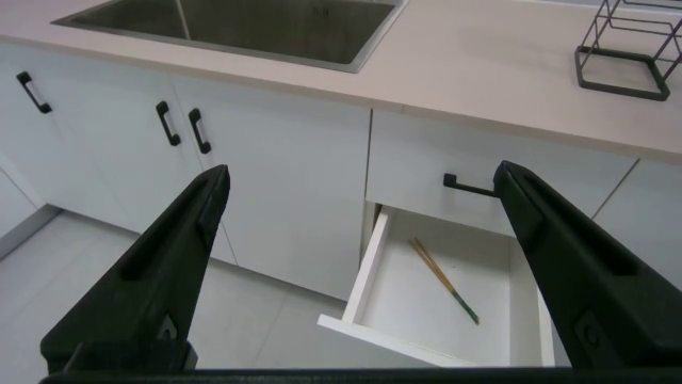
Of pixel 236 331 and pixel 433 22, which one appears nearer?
pixel 433 22

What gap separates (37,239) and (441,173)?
1.392m

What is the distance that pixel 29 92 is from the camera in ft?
2.586

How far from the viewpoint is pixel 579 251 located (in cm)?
8.9

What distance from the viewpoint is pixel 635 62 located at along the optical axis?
617 millimetres

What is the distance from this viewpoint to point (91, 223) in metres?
1.241

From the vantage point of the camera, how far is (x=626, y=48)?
67.5cm

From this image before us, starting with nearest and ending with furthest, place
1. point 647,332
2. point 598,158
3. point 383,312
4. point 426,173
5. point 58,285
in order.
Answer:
point 647,332, point 598,158, point 426,173, point 383,312, point 58,285

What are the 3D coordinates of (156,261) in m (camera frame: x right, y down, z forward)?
(-0.047, 0.016, 0.087)

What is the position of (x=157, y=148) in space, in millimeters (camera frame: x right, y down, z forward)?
(-423, -117, 789)

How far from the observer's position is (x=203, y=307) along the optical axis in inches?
41.86

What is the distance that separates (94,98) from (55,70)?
89 millimetres

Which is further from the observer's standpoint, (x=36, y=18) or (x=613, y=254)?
(x=36, y=18)

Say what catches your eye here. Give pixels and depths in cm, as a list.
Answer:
- open drawer (427, 319): 71.1 cm

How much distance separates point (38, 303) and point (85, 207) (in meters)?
0.318

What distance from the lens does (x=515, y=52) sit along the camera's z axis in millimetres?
652

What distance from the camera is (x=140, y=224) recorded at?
1069mm

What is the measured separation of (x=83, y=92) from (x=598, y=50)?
3.415 ft
